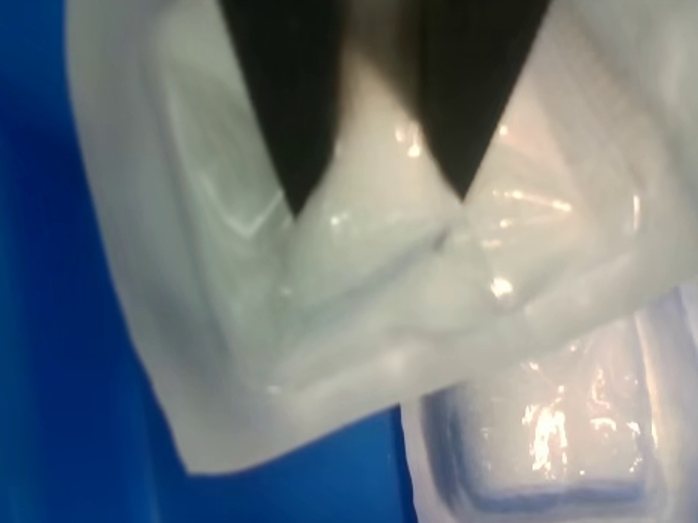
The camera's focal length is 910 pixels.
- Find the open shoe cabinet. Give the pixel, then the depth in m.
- I can't tell, because I don't see any open shoe cabinet.
- Quick one: depth of the blue box floor at pixel (51, 476)? (Unit: m) Answer in a sentence.
- The distance between the lens and the blue box floor at pixel (51, 476) is 0.204 metres.
- Give the depth of the point at (561, 438) relative to the camera. (Unit: m) Answer in a sentence.
- The distance from the camera to the point at (561, 438) is 0.216 metres.
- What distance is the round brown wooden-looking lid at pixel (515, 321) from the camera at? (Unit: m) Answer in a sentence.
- I'd need a view that shows the round brown wooden-looking lid, and this one doesn't.
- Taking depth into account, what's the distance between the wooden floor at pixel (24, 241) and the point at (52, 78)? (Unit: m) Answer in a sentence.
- I don't see the wooden floor anywhere in the frame.
